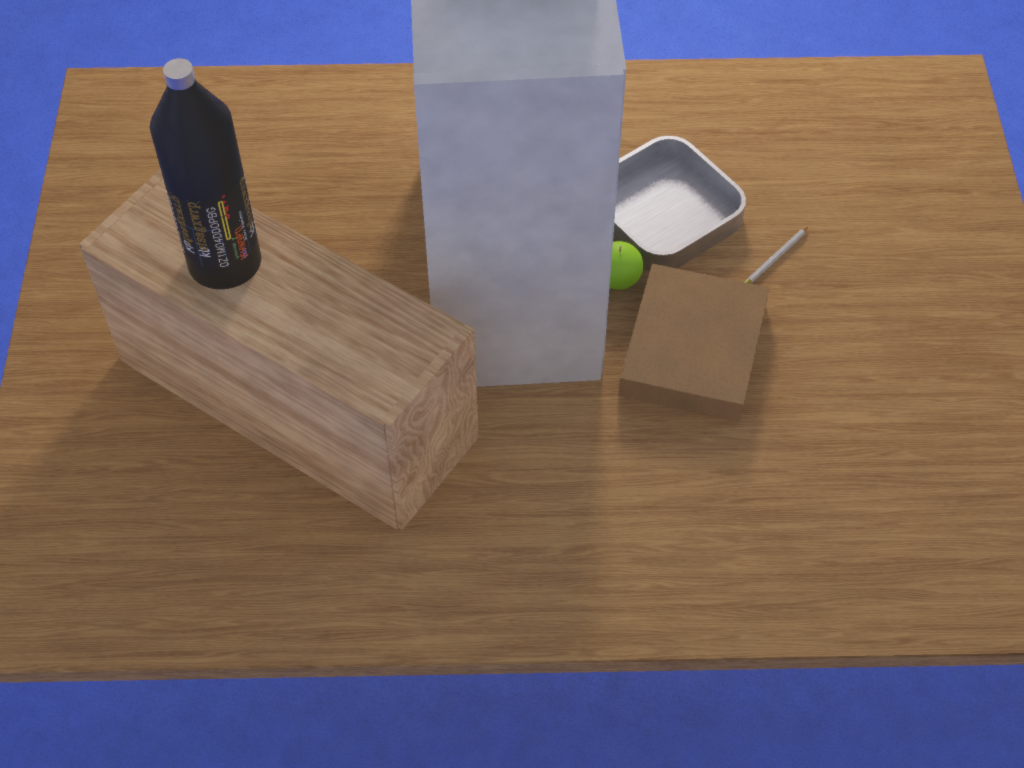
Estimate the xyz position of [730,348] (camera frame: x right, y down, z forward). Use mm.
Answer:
(284, -46, 2016)

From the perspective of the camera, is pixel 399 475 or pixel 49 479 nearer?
pixel 399 475

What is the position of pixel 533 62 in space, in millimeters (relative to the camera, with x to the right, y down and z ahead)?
(22, -332, 1602)

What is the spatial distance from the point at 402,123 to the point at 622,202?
358 mm

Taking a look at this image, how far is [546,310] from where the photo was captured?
6.259 ft

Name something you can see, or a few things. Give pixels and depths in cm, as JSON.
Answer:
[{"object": "bottle", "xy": [204, 181], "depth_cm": 167.9}, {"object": "tray", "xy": [674, 202], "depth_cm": 221.0}]

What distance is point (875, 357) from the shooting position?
205.7 centimetres

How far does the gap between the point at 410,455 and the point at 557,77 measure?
19.15 inches

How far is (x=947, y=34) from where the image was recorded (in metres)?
3.337

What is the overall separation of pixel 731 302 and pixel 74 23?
192.4cm

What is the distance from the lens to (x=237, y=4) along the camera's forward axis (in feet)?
11.151

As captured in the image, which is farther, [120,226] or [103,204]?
[103,204]

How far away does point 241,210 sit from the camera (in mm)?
1751

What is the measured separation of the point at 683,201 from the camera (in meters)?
2.211

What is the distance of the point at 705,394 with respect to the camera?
6.479 feet

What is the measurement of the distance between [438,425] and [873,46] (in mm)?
1870

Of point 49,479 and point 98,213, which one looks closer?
point 49,479

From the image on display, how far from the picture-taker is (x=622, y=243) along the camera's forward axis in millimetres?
2097
